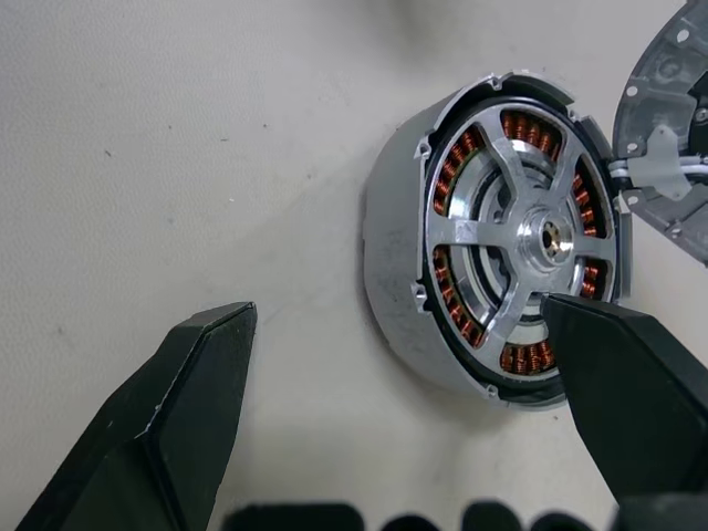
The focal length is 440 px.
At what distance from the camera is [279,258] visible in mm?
112

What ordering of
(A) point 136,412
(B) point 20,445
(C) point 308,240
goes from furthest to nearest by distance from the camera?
(C) point 308,240 → (B) point 20,445 → (A) point 136,412

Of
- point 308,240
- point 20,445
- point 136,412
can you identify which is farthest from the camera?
point 308,240

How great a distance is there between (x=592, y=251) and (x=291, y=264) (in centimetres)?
9.9

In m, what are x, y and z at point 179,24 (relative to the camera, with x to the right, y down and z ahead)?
(-0.043, -0.061, 0.108)

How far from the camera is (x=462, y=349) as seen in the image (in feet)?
0.354

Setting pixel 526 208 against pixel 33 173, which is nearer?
pixel 33 173

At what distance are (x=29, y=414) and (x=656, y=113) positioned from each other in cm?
18.0

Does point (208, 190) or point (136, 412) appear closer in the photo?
point (136, 412)

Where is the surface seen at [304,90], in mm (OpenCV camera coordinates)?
(-12, -50, 123)

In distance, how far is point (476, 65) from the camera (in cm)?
16.1

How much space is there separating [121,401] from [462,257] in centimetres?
8.5

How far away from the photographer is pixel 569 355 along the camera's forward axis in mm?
91

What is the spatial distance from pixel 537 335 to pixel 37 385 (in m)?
0.122

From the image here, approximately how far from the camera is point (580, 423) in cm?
8.6

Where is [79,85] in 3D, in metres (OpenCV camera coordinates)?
(-0.060, -0.040, 0.095)

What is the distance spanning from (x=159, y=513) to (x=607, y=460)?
77 mm

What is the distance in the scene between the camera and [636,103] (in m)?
0.132

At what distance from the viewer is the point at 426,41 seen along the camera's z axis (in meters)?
0.150

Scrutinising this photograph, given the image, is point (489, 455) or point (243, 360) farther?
point (489, 455)

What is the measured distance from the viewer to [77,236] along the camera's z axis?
0.091m

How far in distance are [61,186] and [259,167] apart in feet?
0.147

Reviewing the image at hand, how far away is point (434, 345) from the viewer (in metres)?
0.104
